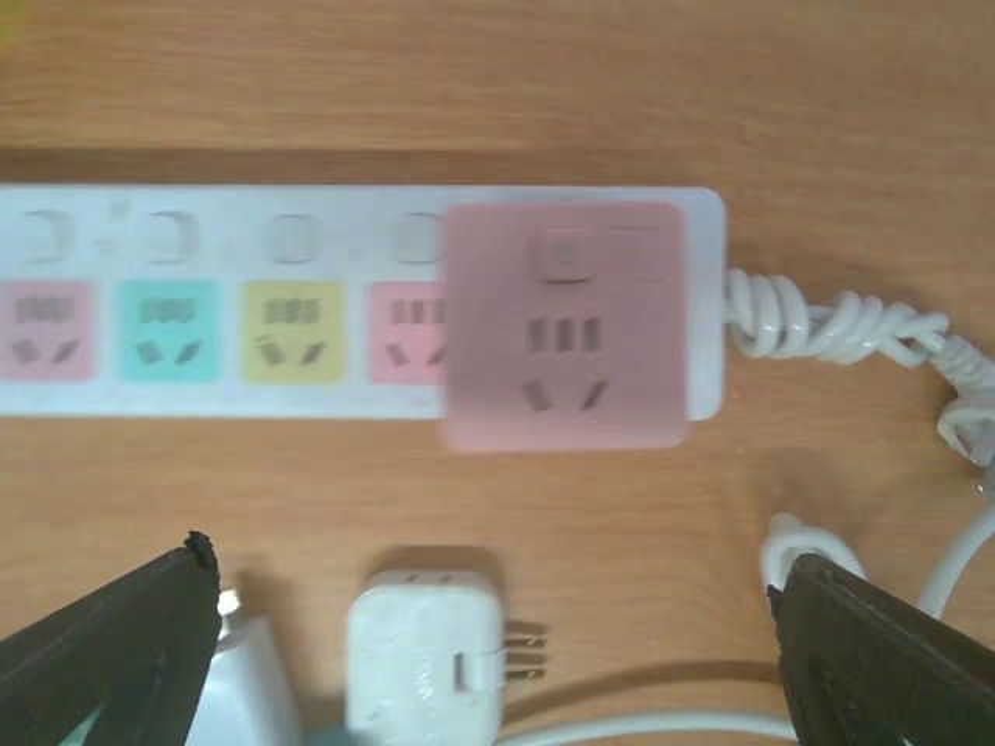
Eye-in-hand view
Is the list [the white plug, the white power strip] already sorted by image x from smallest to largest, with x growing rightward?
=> no
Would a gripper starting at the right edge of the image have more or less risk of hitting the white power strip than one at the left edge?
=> less
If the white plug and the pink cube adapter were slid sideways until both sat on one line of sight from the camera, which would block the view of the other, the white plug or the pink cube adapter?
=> the pink cube adapter
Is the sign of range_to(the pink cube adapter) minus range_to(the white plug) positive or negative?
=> negative
